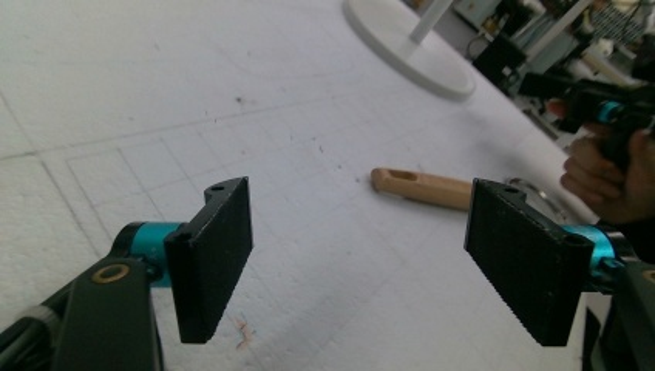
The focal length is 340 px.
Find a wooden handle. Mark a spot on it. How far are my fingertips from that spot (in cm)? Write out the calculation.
Where the fingertips would meet: pixel (356, 207), depth ≈ 11.4 cm
Wooden handle: pixel (442, 190), depth ≈ 23.3 cm
Forward = object depth − fingertip depth = 23.3 − 11.4 = 11.9 cm
Right of the fingertips ≈ 7.0 cm
Down from the fingertips ≈ -0.4 cm
Distance = √(forward² + right² + down²) = √(11.9² + 7.0² + (-0.4)²) = 13.8 cm
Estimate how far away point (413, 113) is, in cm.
32.6
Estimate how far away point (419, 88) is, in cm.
37.6
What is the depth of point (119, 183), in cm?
13.7
